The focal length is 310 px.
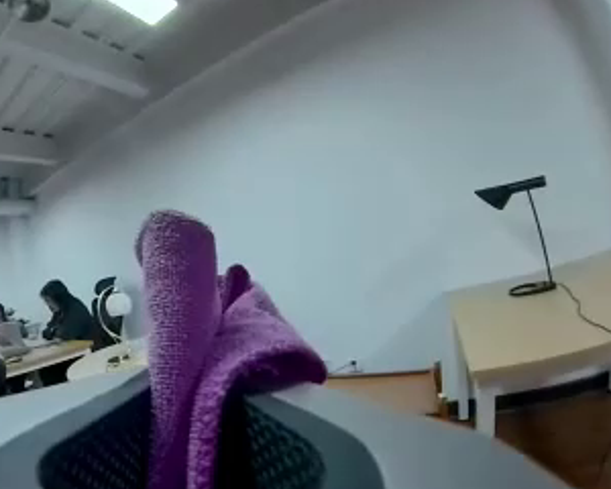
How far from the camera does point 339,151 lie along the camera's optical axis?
1724mm

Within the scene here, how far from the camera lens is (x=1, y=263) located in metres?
2.753

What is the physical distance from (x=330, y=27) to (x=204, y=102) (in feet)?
3.227

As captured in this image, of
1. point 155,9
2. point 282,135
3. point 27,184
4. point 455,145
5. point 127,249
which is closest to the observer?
point 155,9

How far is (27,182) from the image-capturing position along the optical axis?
283.3cm

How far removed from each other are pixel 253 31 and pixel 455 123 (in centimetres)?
128.7

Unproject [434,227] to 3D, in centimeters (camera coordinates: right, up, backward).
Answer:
(64.7, 7.9, -158.6)

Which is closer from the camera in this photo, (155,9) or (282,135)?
(155,9)

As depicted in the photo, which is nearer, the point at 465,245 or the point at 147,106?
the point at 465,245

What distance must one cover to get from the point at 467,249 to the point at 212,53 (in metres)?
1.911

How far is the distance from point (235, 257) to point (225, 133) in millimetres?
844

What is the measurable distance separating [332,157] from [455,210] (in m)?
0.688

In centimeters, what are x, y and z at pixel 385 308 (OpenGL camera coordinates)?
(43.3, -33.8, -170.3)

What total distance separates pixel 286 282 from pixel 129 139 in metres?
1.786

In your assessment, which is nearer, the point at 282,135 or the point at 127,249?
the point at 282,135

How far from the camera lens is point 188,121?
6.597 feet

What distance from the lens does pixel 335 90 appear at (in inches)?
66.63

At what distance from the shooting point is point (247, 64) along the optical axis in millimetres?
1840

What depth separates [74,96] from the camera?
6.754 feet

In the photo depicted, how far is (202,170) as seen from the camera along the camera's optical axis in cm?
200.9

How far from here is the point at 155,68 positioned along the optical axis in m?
1.973

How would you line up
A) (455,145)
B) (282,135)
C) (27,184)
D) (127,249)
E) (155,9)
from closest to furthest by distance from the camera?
(155,9) < (455,145) < (282,135) < (127,249) < (27,184)

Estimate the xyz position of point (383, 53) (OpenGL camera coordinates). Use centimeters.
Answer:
(48.5, 101.7, -158.1)
